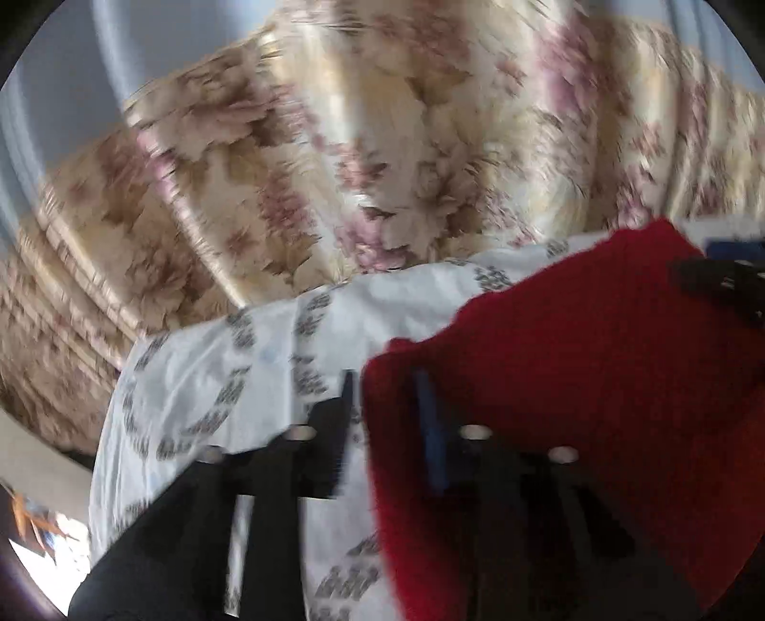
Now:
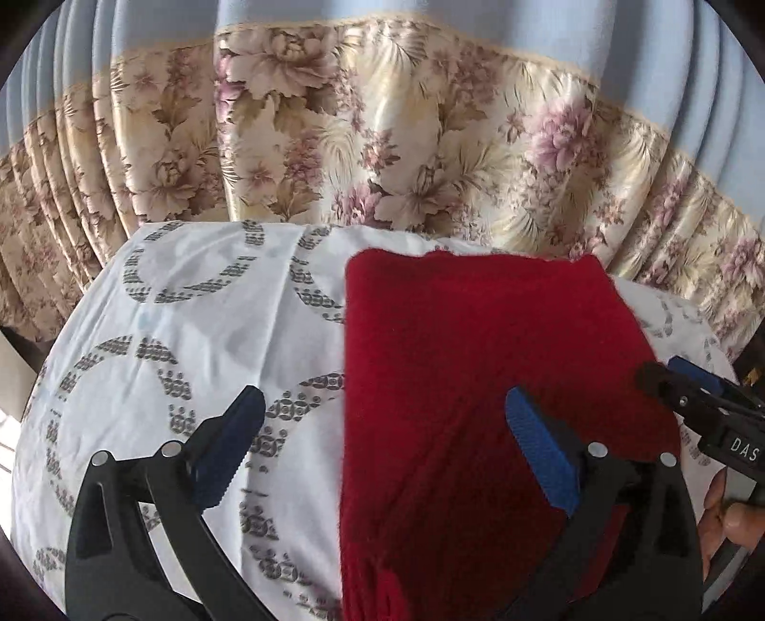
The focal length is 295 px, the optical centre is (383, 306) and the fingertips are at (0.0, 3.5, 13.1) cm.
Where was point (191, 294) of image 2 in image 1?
[190, 441]
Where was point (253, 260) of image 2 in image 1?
[247, 372]
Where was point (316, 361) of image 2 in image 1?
[356, 521]
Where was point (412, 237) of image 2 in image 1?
[440, 268]
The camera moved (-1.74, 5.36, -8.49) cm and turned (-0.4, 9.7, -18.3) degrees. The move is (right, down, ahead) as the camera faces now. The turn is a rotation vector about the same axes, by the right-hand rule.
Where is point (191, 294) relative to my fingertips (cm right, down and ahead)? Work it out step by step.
Same point in image 1: (190, 441)
Lens distortion: too large to triangulate
Depth by eye ≈ 21.8 cm
Right of the camera ≈ -16.8 cm
Down from the camera ≈ -1.0 cm
Offset = (right, down, depth) - fingertips = (-16.8, -1.0, 21.8) - (0.0, 3.5, 13.1) = (-16.8, -4.5, 8.7) cm
Between the fingers? no
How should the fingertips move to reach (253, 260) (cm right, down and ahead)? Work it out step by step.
Same point in image 1: (247, 372)
Lens distortion: small
With the camera's turn undone = (247, 372) rotated by (0.4, -9.7, 18.3) degrees = (166, 317)
Shift in x = 166 - 253 = -87 px
Pixels from centre = 166 - 383 = -217 px
Depth = (focal length * move right - pixels from centre * move ahead) / shift = (295 * (-1.74) - (-217) * (-8.49)) / (-87) = (-513.3 - 1842.33) / (-87) = -2355.63 / (-87) = 27.1 cm
Right of the camera ≈ -12.9 cm
Down from the camera ≈ -4.5 cm
Offset = (right, down, depth) - fingertips = (-12.9, -4.5, 27.1) - (0.0, 3.5, 13.1) = (-12.9, -8.0, 14.0) cm
Between the fingers? no
